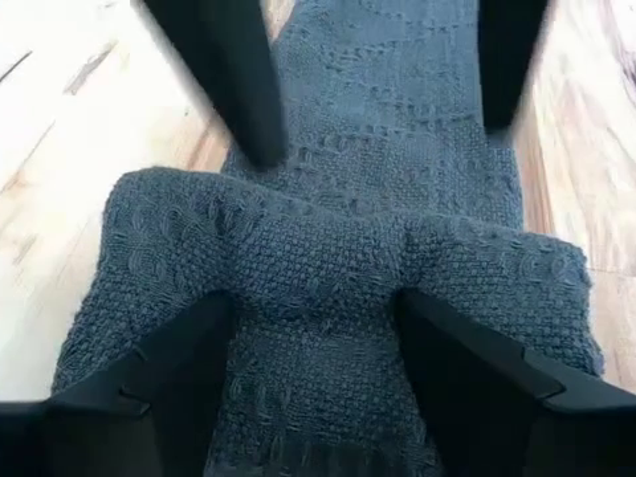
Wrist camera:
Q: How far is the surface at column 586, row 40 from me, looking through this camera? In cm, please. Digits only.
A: 24
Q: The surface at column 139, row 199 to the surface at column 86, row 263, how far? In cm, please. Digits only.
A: 7
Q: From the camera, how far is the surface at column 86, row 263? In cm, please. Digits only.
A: 15
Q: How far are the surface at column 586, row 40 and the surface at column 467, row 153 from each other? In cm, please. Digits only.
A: 14
